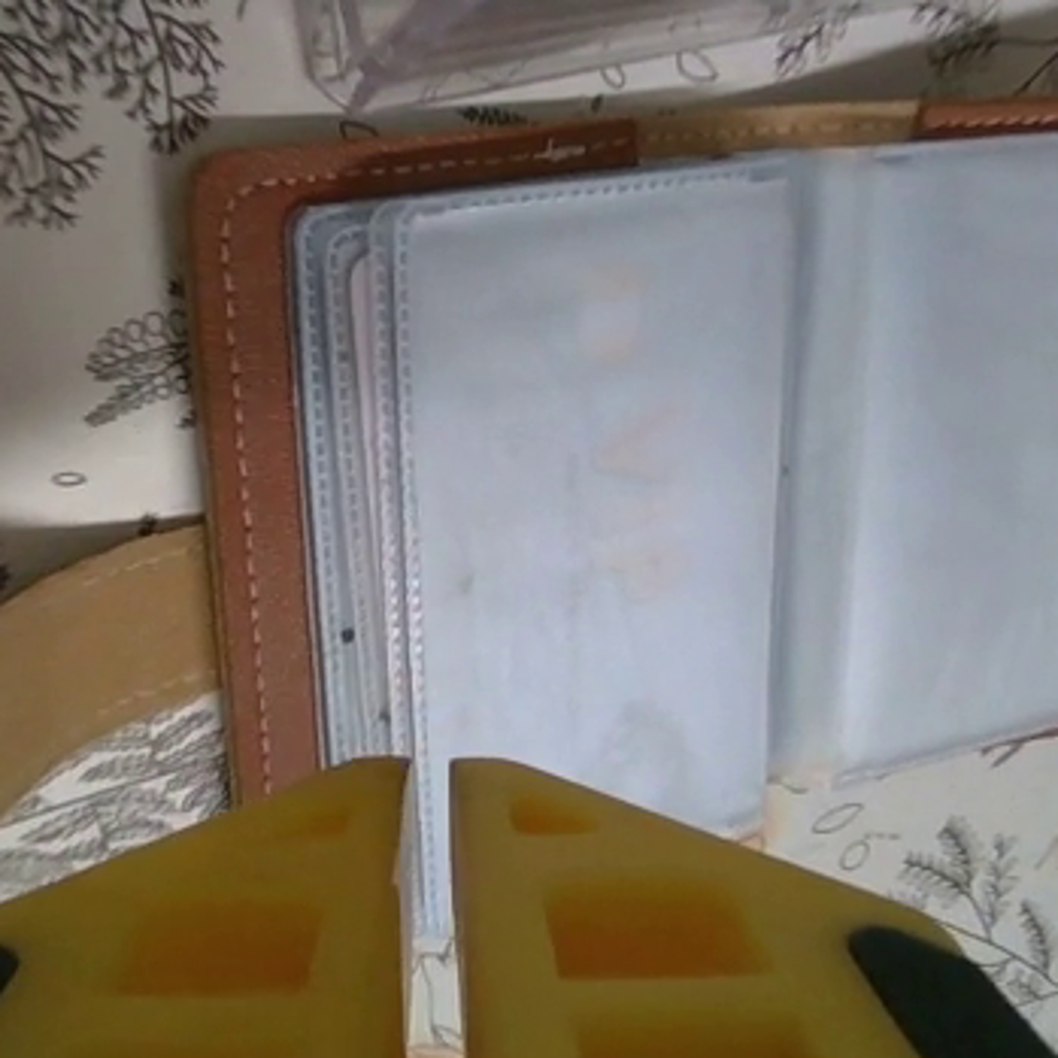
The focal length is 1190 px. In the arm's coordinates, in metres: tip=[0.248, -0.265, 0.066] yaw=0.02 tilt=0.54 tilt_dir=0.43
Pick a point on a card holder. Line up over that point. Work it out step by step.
Card holder: pixel (256, 529)
Where the gripper would land: (231, 598)
Gap right in the picture ≈ 0.003 m
Gap up in the picture ≈ 0.008 m
Picture right, in the arm's axes = (cos(yaw), sin(yaw)) = (cos(0.02), sin(0.02)) = (1.000, 0.020)
Picture up, in the arm's axes = (-sin(yaw), cos(yaw)) = (-0.020, 1.000)
Move = gap right × picture right + gap up × picture up = 0.003 × (1.000, 0.020) + 0.008 × (-0.020, 1.000) = (0.003, 0.008) m
Goal = tip + move = (0.248, -0.265) + (0.003, 0.008) = (0.251, -0.257) m
Distance to move = √(0.003² + 0.008²) = 0.009 m
Lined up already (within 0.02 m)? 0.009 < 0.02, so yes
